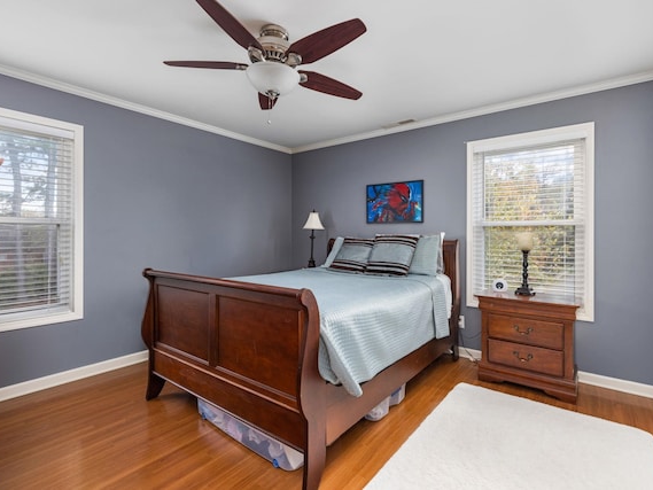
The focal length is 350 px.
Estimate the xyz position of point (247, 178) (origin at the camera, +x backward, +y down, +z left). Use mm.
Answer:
(-4299, -810, 963)

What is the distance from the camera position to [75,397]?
262cm

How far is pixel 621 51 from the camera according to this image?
2236 millimetres

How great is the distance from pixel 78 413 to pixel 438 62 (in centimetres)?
343

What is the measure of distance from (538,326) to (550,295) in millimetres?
467

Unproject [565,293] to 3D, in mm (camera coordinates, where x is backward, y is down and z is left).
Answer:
(-2935, 411, -2031)

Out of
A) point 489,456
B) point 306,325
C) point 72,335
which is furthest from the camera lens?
point 72,335

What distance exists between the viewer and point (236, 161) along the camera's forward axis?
13.7 feet

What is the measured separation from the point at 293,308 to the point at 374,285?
118 cm

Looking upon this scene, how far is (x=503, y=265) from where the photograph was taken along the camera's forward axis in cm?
326

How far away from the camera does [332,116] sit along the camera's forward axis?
11.7 feet

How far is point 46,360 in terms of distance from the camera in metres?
2.79

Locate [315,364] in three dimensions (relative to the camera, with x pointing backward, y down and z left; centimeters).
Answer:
(-162, 55, 5)

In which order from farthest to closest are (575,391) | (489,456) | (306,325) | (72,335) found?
(72,335), (575,391), (489,456), (306,325)

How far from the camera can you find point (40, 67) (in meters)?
2.58

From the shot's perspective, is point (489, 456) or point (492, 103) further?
point (492, 103)

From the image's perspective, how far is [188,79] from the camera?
9.00 feet

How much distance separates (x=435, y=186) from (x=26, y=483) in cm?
362

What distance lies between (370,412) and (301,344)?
94cm

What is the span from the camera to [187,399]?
2.57 metres

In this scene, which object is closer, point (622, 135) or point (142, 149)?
point (622, 135)

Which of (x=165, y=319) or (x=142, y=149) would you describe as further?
(x=142, y=149)

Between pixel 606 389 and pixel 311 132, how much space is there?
367cm
